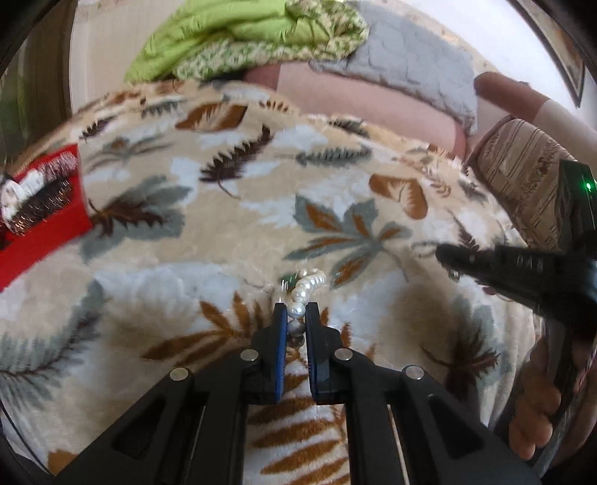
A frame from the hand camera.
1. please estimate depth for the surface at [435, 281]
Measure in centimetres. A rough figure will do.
roughly 20 centimetres
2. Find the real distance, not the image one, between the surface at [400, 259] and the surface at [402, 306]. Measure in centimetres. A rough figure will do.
roughly 6 centimetres
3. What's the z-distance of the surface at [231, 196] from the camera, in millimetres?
roughly 250 millimetres
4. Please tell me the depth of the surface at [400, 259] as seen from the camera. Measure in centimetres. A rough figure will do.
roughly 21 centimetres
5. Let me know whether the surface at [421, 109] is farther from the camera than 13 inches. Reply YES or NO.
YES
